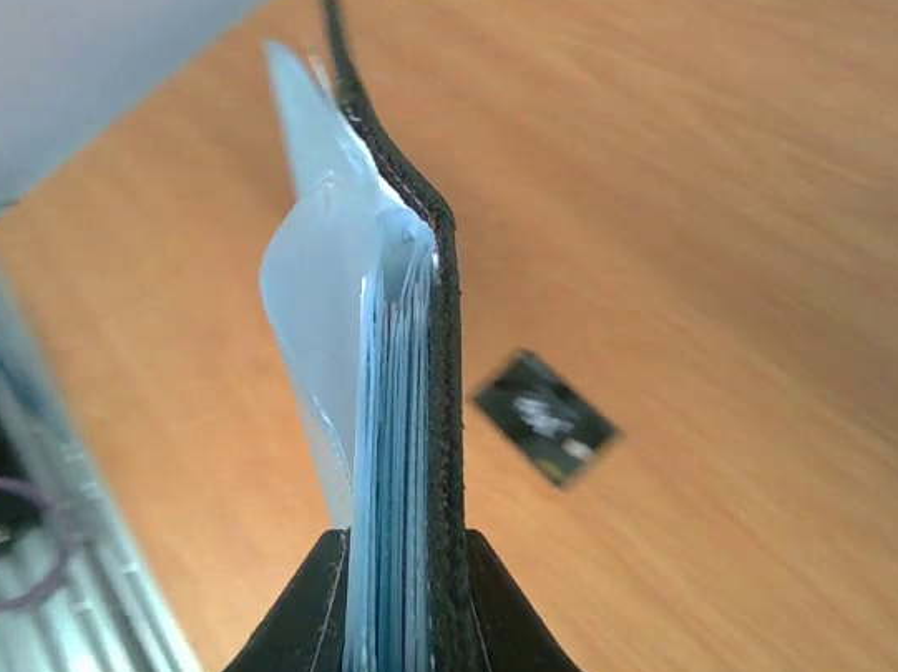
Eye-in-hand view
Would a 0.82 inches slot accommodate the black card widthwise? nope
Tell me how far into the scene the black card sits, measured from the camera. [inches] A rough figure will do. Just the number. 17
I'd like the real length of the black card, please. [inches] A rough figure will do. Just the number. 3
